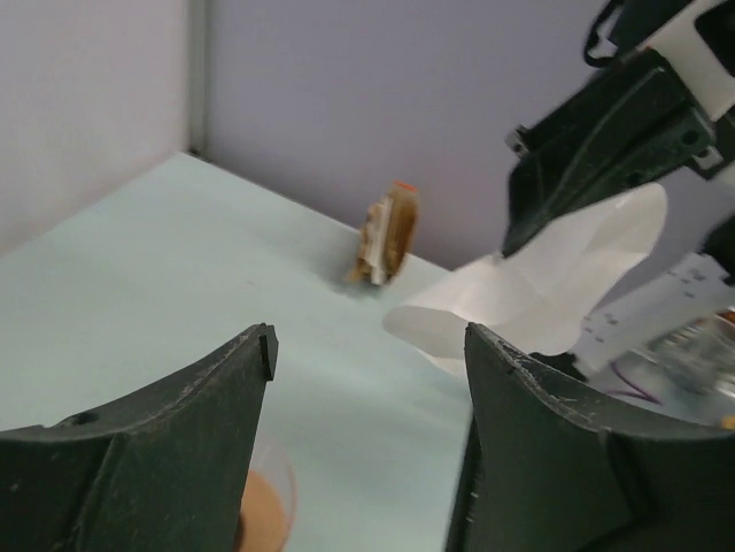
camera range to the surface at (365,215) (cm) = 95.7
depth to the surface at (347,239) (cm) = 87.2
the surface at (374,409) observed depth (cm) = 61.7
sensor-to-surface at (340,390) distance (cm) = 62.5
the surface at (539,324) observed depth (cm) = 19.7
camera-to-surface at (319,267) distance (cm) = 79.2
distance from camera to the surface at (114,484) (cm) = 6.1
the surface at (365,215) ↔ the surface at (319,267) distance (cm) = 21.6
